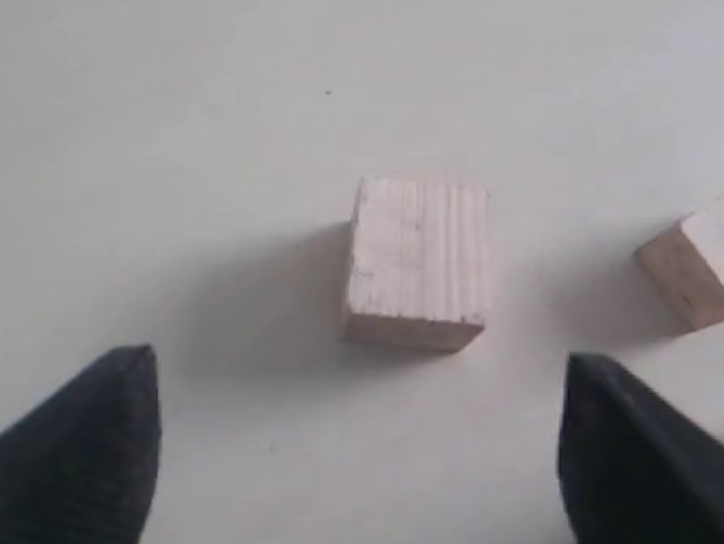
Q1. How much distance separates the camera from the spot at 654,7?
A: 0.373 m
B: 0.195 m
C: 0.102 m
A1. A

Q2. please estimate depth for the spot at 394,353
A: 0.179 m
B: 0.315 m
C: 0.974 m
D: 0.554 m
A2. B

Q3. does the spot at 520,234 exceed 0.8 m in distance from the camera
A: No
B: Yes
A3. A

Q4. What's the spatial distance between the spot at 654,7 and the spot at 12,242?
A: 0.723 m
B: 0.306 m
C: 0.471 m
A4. B

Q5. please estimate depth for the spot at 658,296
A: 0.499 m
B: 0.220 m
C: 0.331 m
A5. C

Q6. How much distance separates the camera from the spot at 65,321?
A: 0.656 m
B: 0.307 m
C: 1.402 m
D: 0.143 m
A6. B

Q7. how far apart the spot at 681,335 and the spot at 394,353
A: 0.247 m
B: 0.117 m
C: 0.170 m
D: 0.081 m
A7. B

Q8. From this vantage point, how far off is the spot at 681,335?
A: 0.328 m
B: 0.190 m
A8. A

